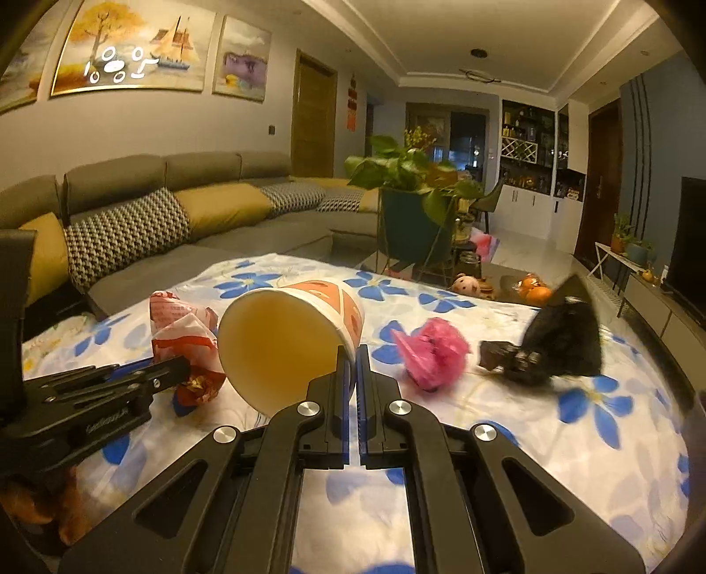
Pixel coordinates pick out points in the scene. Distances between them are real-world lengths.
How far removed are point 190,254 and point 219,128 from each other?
129.6 cm

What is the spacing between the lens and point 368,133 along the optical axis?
13.971ft

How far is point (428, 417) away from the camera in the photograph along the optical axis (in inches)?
2.83

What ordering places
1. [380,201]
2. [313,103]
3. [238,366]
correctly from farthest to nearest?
[313,103] → [380,201] → [238,366]

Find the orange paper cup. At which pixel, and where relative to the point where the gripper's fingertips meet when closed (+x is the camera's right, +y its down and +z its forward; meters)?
(287, 340), offset (-0.035, -0.010, 0.007)

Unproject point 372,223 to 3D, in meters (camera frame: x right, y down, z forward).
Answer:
(0.127, -0.425, 1.713)

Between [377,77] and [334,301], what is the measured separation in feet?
15.876

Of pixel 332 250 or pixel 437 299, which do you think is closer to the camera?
pixel 437 299

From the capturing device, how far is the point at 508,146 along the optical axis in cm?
365.4

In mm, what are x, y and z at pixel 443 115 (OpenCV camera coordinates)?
(1641, -3119, 3989)

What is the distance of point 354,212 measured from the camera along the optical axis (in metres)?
1.927

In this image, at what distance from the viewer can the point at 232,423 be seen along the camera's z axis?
181 mm

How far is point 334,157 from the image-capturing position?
334.7 cm

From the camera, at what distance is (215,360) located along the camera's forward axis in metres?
0.163

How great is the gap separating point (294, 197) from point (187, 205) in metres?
0.879

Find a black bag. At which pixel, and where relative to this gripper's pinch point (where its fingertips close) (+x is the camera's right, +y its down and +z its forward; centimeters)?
(556, 344), offset (17.7, 1.1, 5.6)

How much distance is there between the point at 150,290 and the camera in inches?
27.29

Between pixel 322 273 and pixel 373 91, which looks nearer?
pixel 322 273

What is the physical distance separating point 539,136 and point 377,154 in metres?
4.791

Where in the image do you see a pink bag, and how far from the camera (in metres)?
[430,353], 0.211 metres
